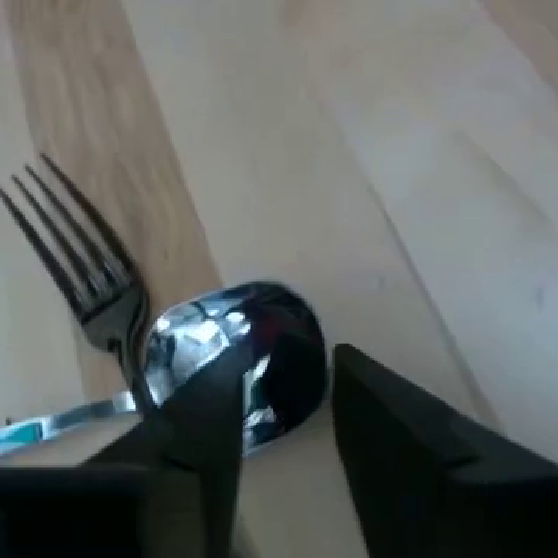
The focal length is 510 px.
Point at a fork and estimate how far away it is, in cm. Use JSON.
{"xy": [99, 279], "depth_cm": 14.2}
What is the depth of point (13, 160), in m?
0.171
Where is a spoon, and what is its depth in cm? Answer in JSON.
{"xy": [254, 316], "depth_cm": 10.3}
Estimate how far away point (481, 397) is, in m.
0.099
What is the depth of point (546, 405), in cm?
9.5
